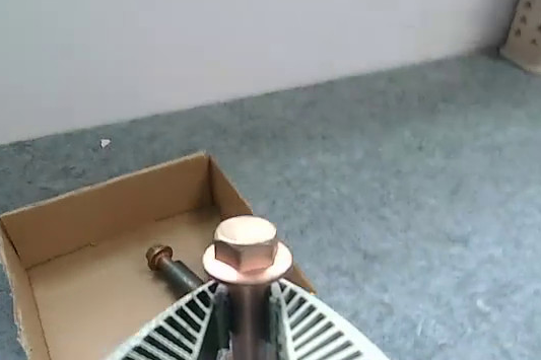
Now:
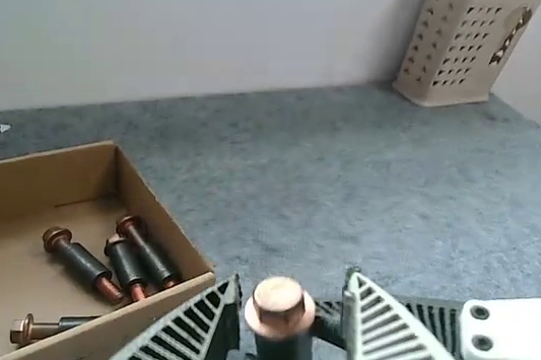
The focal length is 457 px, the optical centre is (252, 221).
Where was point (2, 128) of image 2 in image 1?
[103, 143]
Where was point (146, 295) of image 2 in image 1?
hidden
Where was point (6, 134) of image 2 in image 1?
[107, 149]
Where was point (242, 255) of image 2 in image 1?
[341, 265]
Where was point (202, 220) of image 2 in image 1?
[297, 227]
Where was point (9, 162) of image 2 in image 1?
[113, 186]
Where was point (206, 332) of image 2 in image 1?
on the gripper
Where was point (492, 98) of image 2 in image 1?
out of view
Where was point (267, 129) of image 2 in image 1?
[359, 119]
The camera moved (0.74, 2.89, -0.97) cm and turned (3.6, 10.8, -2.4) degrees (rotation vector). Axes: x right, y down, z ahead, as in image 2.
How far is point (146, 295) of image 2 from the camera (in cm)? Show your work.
In image 1: hidden, so can't triangulate
Depth by eye ≈ 30.2 cm
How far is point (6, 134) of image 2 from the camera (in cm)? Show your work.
In image 1: (107, 149)
Lens distortion: small
Without the rotation = (107, 149) rotated by (-3.6, -10.8, 2.4) degrees = (10, 165)
Shift in y = 165 − 134 = 31 px
Pixels from centre = 165 − 221 = -56 px
Depth = (focal length × move down − pixels from centre × move ahead) / shift = (457 × 2.89 − (-56) × (-0.97)) / 31 = (1320.73 − 54.32) / 31 = 1266.41 / 31 = 40.9 cm
